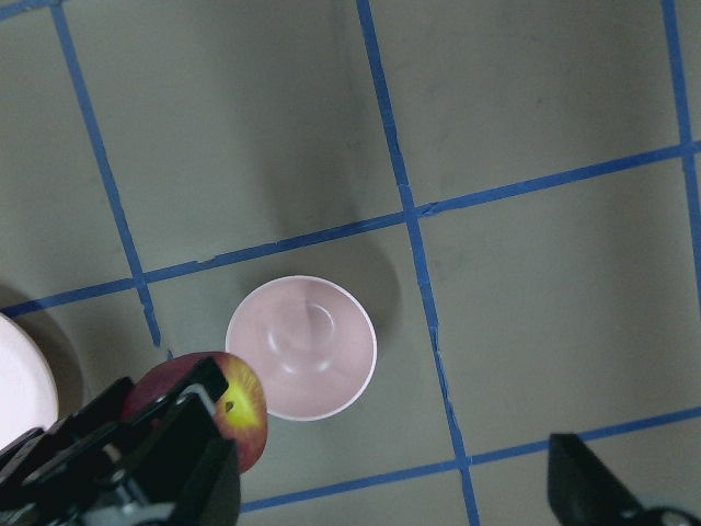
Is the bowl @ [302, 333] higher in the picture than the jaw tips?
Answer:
Yes.
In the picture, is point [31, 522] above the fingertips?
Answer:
No.
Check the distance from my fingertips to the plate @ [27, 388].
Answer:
About 16.6 in straight-line.
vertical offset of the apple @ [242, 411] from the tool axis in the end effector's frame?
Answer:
Move 1.5 in down.
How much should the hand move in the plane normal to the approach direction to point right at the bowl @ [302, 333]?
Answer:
Go 2.3 in left and 1.4 in down.
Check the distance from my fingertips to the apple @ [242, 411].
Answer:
About 5.9 in straight-line.
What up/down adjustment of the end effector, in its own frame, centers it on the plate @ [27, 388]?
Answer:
You'd move 3.2 in down.
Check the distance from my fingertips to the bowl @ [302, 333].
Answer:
About 11.9 in straight-line.
